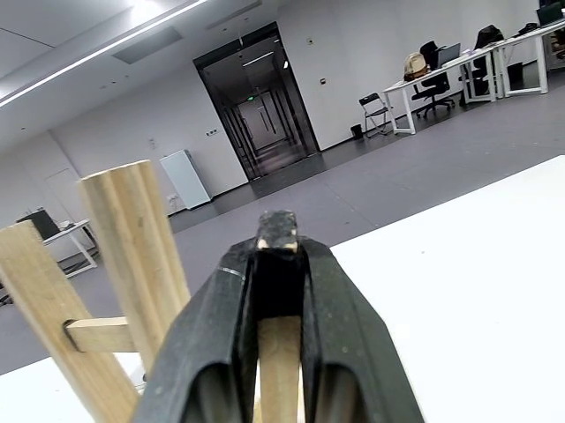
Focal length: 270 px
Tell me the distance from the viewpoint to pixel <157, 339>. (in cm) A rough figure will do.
16 centimetres
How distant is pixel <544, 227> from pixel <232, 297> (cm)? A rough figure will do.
40 centimetres
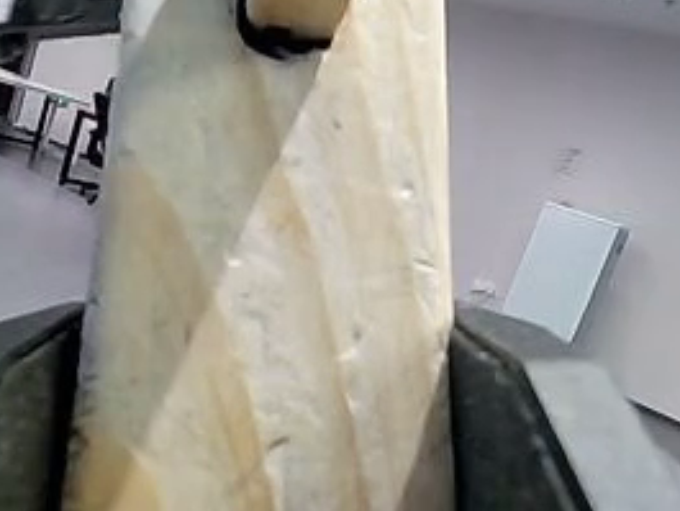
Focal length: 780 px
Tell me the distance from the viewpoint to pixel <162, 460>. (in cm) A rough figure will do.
8 centimetres
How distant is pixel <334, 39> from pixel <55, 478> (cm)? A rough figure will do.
6 centimetres
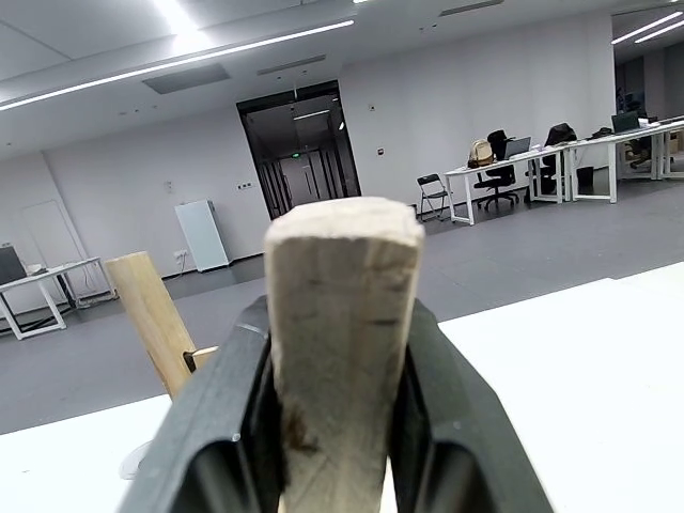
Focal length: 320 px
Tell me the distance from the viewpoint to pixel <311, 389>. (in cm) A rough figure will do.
6 centimetres
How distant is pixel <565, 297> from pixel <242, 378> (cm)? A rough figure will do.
52 centimetres
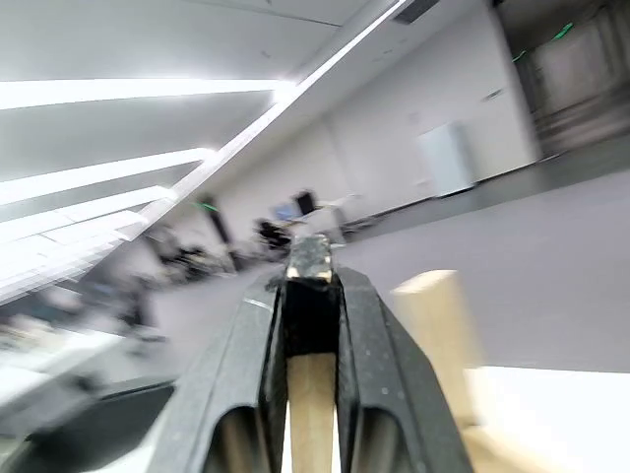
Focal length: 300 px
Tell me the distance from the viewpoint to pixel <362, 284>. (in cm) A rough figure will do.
8 centimetres
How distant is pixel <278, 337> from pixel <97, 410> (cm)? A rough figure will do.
12 centimetres
